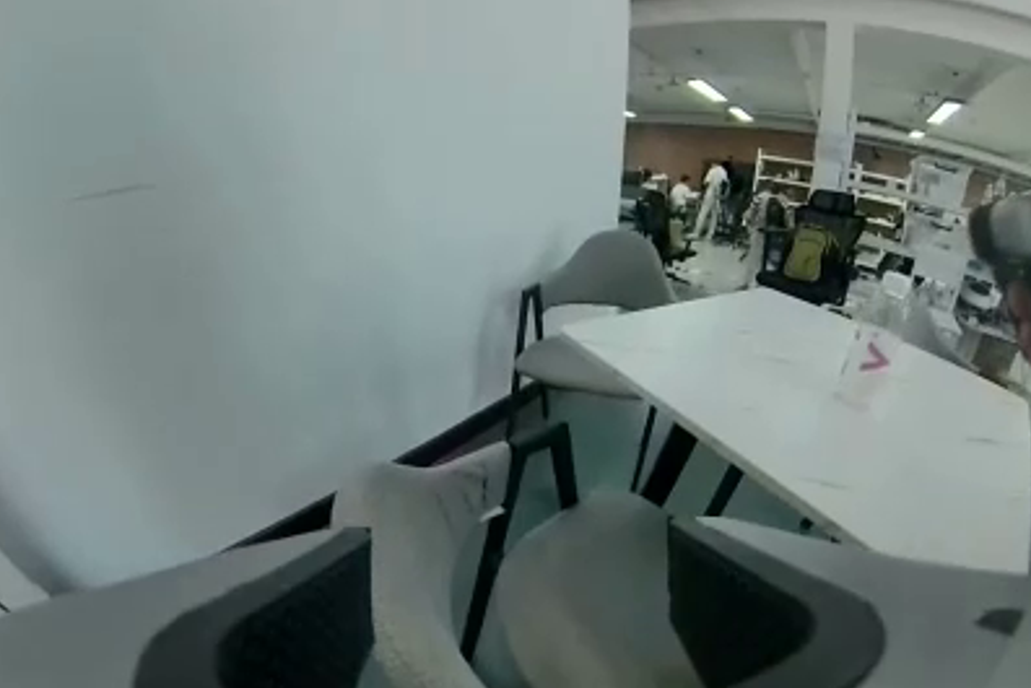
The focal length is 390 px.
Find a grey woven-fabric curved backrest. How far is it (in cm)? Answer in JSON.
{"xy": [616, 268], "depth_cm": 134.9}
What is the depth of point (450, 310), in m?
1.256
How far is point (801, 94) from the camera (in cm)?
409.8
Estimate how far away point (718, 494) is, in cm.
100.6
